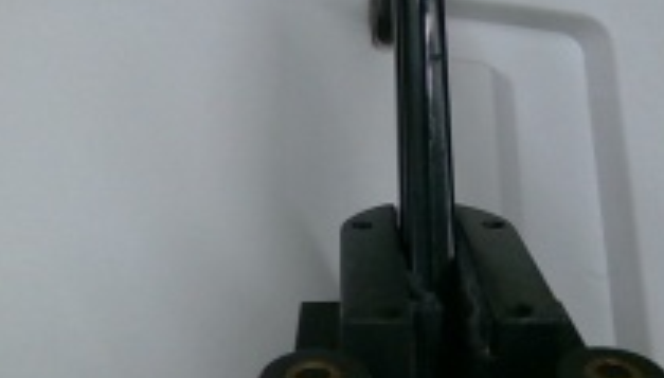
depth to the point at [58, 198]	13.8 cm.
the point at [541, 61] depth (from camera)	16.8 cm.
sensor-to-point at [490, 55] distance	16.6 cm.
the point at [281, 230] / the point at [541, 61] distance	7.9 cm.
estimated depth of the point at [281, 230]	14.0 cm.
